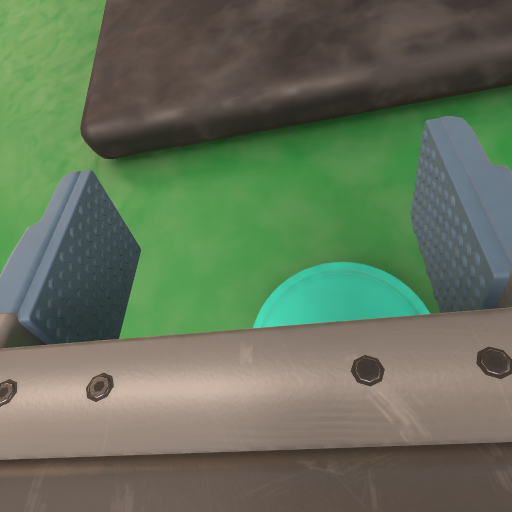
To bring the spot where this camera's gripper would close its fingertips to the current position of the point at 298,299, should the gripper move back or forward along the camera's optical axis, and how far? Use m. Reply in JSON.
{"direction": "forward", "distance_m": 0.115}

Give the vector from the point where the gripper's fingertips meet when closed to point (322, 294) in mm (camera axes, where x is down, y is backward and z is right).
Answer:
(42, -112, 38)

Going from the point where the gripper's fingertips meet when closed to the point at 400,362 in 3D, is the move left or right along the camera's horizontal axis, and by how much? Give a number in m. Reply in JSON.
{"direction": "right", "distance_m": 0.020}

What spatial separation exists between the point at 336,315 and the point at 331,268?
0.029 meters

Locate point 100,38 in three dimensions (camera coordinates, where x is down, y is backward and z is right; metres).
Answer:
(-0.220, -0.415, -0.157)

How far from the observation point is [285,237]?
32.8 centimetres

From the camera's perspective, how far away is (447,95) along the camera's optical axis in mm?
330

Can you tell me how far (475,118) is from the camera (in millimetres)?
328

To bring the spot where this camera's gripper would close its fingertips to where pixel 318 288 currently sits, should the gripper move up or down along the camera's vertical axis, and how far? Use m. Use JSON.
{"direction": "down", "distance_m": 0.039}

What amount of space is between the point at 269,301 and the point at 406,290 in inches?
3.08

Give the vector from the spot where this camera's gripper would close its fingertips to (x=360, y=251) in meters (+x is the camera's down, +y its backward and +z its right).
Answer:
(0.016, -0.177, 0.077)

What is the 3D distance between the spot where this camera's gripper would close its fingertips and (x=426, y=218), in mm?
50

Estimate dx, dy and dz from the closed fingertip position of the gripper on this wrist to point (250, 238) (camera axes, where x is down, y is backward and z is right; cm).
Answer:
(0.5, -20.5, -0.6)

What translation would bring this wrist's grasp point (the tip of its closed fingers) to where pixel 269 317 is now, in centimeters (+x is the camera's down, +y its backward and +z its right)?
(5.6, -11.5, 0.7)

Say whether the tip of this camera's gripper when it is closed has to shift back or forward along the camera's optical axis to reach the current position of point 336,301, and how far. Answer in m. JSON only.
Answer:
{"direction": "forward", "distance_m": 0.109}

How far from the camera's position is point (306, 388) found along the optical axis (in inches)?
2.42

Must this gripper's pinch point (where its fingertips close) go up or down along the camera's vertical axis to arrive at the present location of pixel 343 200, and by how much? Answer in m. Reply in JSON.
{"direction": "up", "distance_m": 0.025}

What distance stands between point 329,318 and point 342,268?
0.102 ft

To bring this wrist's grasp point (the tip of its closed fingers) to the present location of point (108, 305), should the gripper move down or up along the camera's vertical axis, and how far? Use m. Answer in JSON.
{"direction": "down", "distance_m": 0.034}

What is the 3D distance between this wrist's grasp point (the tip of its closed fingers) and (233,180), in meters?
0.239
